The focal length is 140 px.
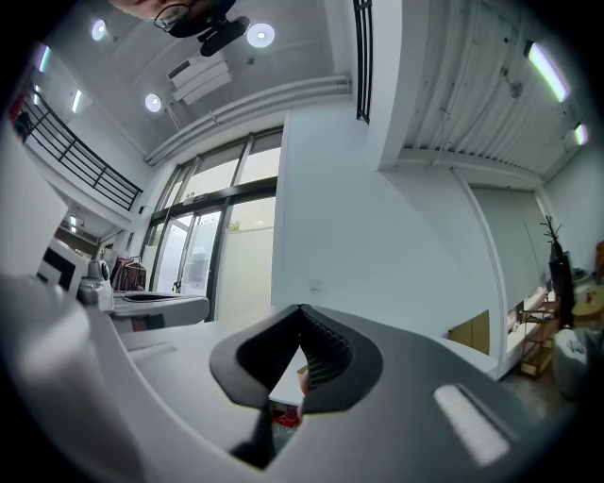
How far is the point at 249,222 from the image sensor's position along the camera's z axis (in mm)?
1827

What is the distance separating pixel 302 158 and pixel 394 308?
5.992ft

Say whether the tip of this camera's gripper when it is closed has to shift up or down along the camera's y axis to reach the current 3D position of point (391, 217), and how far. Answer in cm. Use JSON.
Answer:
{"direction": "up", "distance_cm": 22.9}

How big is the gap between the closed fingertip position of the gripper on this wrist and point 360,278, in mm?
1077

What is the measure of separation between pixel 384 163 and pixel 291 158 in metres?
1.107

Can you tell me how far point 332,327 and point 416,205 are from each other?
1575mm

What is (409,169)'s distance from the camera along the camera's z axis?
1.309m

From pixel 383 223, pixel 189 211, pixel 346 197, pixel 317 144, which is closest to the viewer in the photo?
pixel 383 223

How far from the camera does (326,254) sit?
116.3cm

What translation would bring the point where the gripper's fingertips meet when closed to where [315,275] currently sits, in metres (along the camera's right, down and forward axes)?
(0.107, 0.261, 1.011)

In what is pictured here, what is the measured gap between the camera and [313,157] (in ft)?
5.251

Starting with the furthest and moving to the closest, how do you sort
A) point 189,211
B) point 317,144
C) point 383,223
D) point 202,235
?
point 189,211 > point 202,235 > point 317,144 > point 383,223

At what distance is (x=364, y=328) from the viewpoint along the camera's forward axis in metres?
0.068

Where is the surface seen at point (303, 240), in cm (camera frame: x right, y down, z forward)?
(0.2, 2.8, 124.3)

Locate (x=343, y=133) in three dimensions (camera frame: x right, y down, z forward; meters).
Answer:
(0.557, -1.450, 1.701)

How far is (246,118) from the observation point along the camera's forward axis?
240.3 centimetres

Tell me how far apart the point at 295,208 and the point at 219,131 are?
304.5cm

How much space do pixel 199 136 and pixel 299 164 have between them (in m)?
3.023

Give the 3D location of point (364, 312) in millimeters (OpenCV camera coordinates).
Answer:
(459, 567, 942)

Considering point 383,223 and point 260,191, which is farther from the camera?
point 260,191

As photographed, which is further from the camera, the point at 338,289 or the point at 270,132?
the point at 270,132

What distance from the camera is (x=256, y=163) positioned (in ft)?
7.449

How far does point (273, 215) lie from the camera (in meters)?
1.785

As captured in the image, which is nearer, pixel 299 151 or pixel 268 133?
pixel 299 151

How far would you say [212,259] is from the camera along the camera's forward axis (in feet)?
5.429

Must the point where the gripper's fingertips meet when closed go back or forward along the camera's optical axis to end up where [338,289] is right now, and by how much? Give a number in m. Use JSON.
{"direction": "forward", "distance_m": 0.943}
